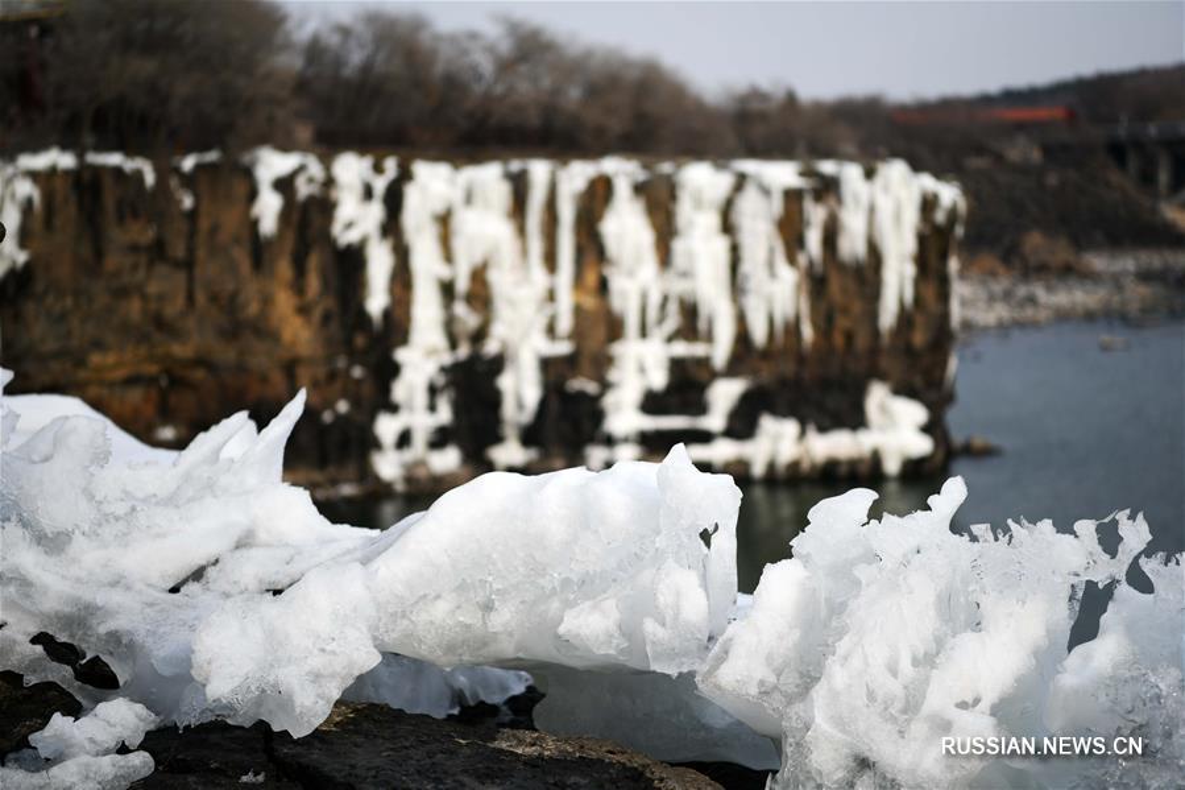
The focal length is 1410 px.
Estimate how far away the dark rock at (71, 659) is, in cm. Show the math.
Opposite edges: (30, 640), (119, 684)
Real size ~ 28.4 cm
Size in pixels = sqrt((119 - 30)**2 + (684 - 640)**2) = 99 px
Depth = focal length * real size / size in pixels = 1410 * 28.4 / 99 = 404.5 cm
